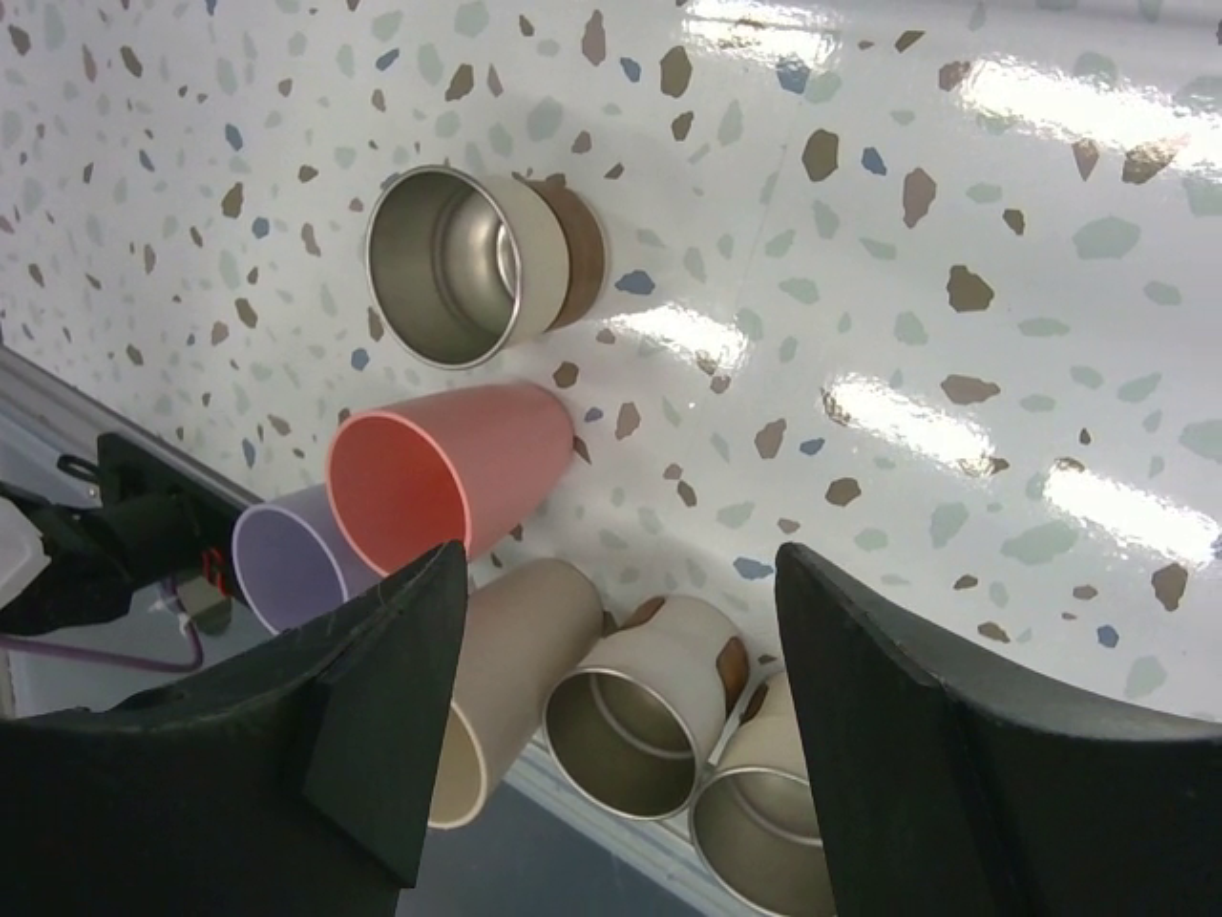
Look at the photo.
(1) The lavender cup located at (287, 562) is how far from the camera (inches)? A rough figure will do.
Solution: About 16 inches from the camera.
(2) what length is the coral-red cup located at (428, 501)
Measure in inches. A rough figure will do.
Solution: Estimated 5 inches.
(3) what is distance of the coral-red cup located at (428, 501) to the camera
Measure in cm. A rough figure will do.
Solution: Somewhere near 36 centimetres.
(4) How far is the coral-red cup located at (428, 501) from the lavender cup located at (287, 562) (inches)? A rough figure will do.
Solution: ~4 inches
